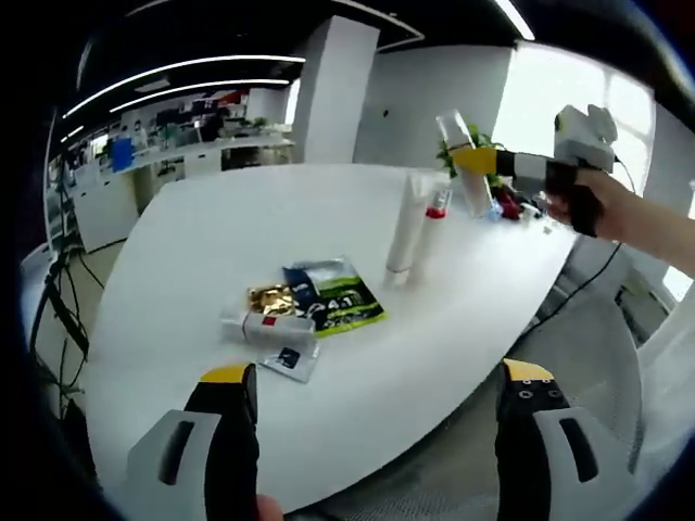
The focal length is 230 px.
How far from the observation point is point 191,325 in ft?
0.76

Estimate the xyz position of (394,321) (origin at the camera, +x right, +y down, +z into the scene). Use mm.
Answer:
(34, 75, 312)

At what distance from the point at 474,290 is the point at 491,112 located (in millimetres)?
2416

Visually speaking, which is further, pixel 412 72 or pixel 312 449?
pixel 412 72

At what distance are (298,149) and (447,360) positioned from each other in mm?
3013

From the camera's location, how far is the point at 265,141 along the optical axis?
2.08m

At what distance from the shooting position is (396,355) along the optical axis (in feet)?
0.87

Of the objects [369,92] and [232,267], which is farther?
[369,92]

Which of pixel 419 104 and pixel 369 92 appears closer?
pixel 419 104

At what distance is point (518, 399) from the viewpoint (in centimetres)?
6.7

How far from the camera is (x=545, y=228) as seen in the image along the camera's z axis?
3.213 ft

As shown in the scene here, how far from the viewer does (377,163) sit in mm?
3234

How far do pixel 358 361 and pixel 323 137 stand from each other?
2883 mm

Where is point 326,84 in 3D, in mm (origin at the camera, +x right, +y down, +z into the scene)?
(-513, -2144, 2017)

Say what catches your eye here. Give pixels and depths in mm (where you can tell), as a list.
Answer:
- round white table [206,228]: 427 mm
- small flat sachet [288,358]: 233 mm
- red label [268,320]: 238 mm
- green-and-black packet [333,299]: 325 mm
- clear-capped bottle [476,193]
- gold sachet [270,299]: 302 mm

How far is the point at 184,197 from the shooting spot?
569 mm

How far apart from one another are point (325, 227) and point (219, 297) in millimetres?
289

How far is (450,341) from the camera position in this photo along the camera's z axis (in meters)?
0.29
